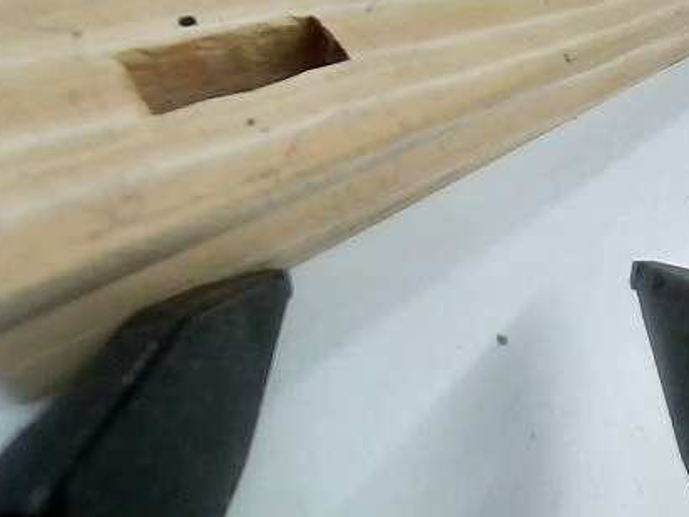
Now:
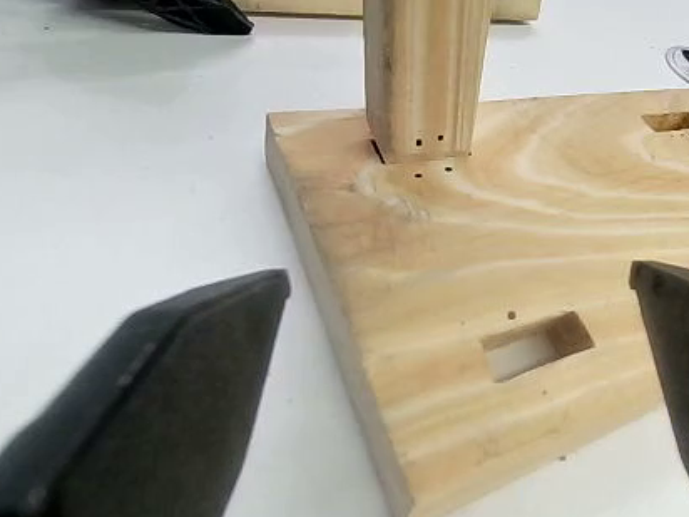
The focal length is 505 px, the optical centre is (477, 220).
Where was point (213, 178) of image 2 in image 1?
hidden
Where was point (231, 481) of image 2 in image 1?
on the gripper
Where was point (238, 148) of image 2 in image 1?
hidden
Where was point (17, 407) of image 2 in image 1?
out of view
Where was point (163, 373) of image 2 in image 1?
on the gripper
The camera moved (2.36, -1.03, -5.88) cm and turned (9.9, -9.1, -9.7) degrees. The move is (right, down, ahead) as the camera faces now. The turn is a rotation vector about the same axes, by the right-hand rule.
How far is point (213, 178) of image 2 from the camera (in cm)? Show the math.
Same point in image 1: hidden, so can't triangulate
Depth: about 20.2 cm
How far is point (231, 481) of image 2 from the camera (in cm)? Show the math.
Same point in image 1: it moves with the camera, so can't triangulate
Depth: about 7.9 cm
